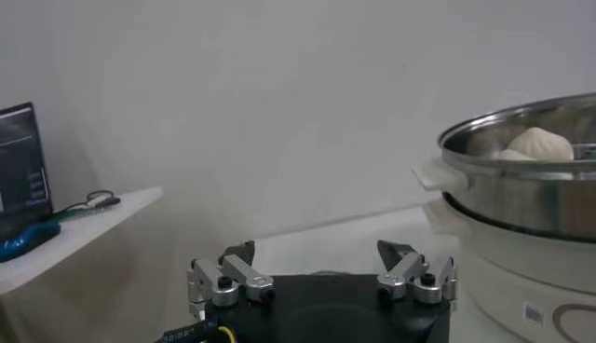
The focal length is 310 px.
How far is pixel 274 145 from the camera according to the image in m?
0.730

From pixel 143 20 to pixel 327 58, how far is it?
0.423m

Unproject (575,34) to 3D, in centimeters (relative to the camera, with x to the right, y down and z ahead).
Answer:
(54.1, -27.5, 59.5)

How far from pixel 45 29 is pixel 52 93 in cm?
14.5

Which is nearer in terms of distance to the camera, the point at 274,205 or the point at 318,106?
the point at 318,106

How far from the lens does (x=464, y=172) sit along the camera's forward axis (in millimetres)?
329

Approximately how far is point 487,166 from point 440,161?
0.079 meters

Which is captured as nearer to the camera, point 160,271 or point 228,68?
point 228,68

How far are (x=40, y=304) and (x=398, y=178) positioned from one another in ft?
3.675

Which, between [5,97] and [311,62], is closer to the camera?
[311,62]

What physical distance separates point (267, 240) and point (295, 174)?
0.179m

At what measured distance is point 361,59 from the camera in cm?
66.1

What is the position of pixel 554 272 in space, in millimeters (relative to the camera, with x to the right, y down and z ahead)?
(232, 87, 276)

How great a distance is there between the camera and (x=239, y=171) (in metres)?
0.755

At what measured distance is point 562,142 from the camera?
0.395 meters

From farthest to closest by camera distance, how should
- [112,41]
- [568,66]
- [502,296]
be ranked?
[112,41]
[568,66]
[502,296]

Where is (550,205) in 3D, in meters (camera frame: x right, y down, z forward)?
(0.216, 0.025, 0.260)

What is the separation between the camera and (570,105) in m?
0.433

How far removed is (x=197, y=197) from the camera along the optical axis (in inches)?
30.85

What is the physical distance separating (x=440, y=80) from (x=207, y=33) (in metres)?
0.521

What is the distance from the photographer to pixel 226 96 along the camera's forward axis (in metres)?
0.712

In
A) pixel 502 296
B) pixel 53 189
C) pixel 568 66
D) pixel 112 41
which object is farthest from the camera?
pixel 53 189

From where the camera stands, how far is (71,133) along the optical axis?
30.44 inches
